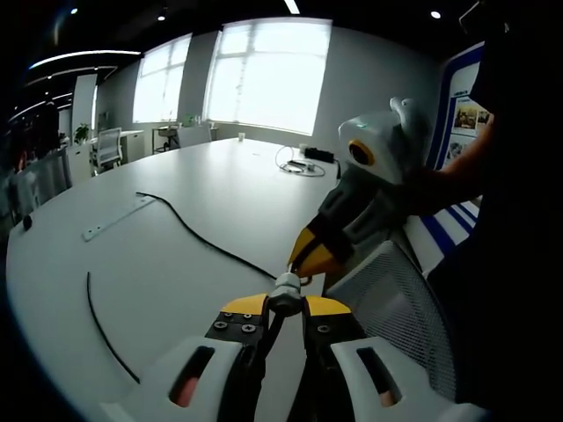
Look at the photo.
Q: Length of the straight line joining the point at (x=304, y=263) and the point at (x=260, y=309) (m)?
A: 0.10 meters
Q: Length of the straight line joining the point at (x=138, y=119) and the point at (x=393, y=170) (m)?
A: 5.02 meters
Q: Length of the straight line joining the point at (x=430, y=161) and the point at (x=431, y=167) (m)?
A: 0.07 meters
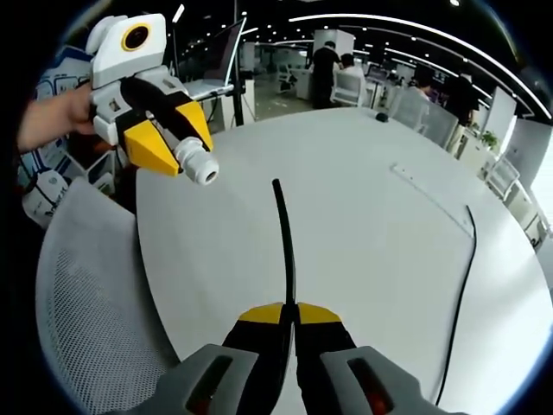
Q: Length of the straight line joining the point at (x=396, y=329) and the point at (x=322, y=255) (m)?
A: 0.15 meters
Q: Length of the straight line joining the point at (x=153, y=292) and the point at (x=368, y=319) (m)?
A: 0.29 meters
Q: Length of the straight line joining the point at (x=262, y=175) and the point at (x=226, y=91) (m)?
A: 0.32 meters
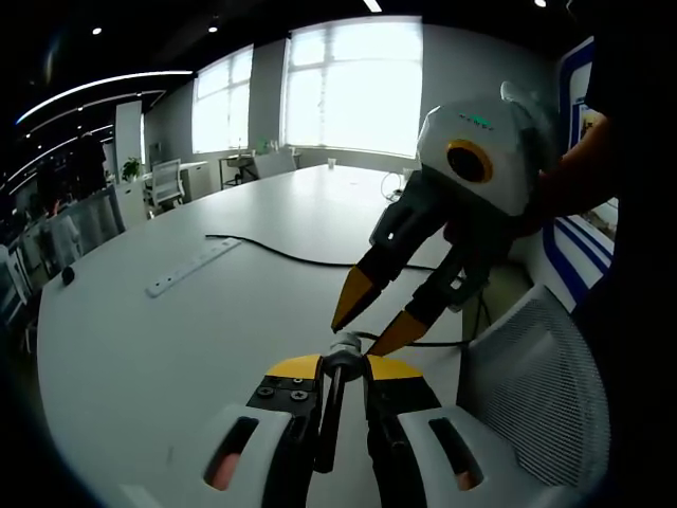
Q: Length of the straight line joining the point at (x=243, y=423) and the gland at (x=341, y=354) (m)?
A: 0.07 meters
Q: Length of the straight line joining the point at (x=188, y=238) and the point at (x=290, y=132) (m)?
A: 2.60 meters
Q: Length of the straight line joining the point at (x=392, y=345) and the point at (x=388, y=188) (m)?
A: 1.23 meters
